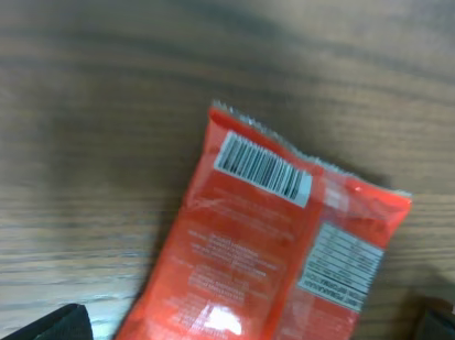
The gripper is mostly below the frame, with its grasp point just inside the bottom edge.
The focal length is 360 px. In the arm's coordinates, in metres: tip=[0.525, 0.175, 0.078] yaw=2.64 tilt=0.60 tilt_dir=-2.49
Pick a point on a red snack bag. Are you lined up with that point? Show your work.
Red snack bag: pixel (240, 322)
Spot straight below the gripper: (215, 292)
Gap right in the picture ≈ 0.010 m
Gap up in the picture ≈ -0.013 m
Picture right, in the arm's axes = (cos(yaw), sin(yaw)) = (cos(2.64), sin(2.64)) = (-0.877, 0.481)
Picture up, in the arm's axes = (-sin(yaw), cos(yaw)) = (-0.481, -0.877)
Move = gap right × picture right + gap up × picture up = 0.010 × (-0.877, 0.481) + (-0.013) × (-0.481, -0.877) = (-0.003, 0.016) m
Target = tip + move = (0.525, 0.175) + (-0.003, 0.016) = (0.522, 0.191) m
Distance to move = √((-0.003)² + 0.016²) = 0.016 m
Lined up (within 0.02 m)? 0.016 < 0.02, so yes
